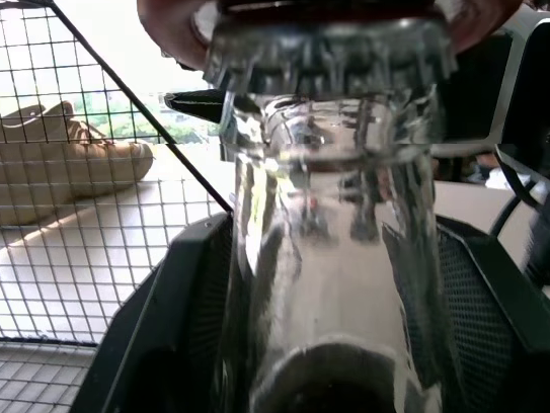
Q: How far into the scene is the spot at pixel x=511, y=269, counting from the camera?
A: Around 0.07 m.
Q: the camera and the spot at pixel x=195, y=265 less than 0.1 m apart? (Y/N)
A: Y
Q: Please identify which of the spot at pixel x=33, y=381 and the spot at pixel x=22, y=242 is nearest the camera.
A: The spot at pixel x=33, y=381 is in front.
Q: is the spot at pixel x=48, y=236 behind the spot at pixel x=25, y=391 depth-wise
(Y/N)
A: Y
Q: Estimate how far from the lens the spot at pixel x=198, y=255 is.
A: Estimated at 0.07 m.
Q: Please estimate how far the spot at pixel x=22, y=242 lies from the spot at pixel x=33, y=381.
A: Somewhere around 0.24 m.
